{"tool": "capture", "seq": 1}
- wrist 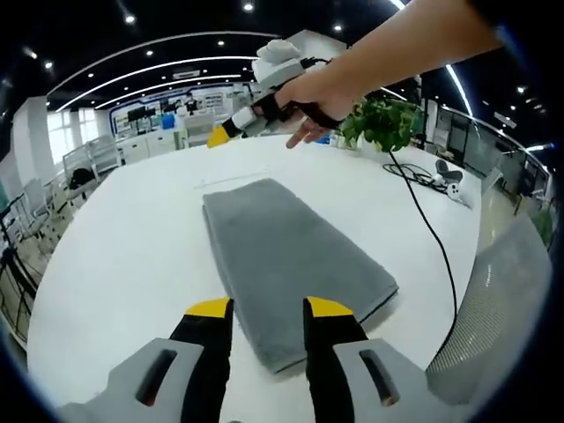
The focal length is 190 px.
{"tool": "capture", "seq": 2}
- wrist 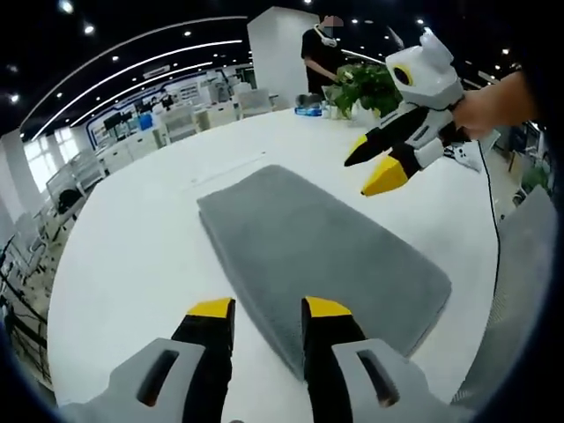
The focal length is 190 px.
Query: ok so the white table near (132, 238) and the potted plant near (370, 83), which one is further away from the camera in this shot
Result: potted plant
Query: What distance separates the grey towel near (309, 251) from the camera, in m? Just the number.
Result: 0.226
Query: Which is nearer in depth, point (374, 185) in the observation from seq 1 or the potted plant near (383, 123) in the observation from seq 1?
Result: point (374, 185) in the observation from seq 1
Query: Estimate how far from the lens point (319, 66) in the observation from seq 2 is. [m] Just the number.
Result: 1.193
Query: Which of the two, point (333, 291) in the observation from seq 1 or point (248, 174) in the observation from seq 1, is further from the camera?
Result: point (248, 174) in the observation from seq 1
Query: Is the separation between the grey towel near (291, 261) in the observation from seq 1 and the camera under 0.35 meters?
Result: yes
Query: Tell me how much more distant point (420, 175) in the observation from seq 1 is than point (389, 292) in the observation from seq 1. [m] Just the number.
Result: 0.451
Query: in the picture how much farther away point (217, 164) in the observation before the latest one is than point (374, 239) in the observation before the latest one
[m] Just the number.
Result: 0.347
